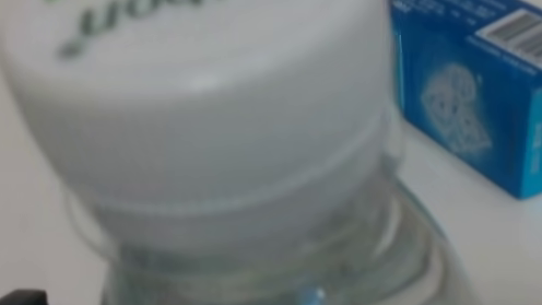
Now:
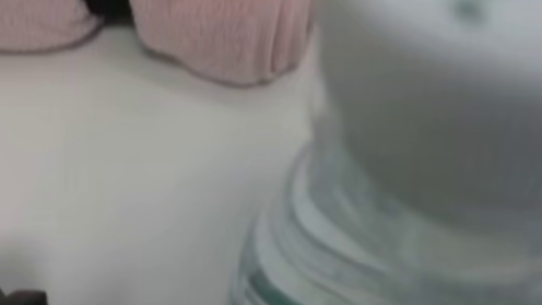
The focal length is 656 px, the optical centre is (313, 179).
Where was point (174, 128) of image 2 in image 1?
out of view
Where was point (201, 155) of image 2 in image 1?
out of view
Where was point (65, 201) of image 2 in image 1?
out of view
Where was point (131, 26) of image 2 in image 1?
out of view
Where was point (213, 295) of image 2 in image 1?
out of view
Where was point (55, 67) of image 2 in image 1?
out of view
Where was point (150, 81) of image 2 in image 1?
out of view
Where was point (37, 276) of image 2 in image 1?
out of view
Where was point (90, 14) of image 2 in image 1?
out of view
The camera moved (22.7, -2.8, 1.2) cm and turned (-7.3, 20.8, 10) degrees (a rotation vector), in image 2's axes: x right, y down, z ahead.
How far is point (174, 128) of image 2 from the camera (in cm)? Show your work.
Match in image 1: out of view, so can't triangulate
Depth ≈ 27.5 cm
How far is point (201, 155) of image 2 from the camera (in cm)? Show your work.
Match in image 1: out of view, so can't triangulate
Depth ≈ 26.6 cm
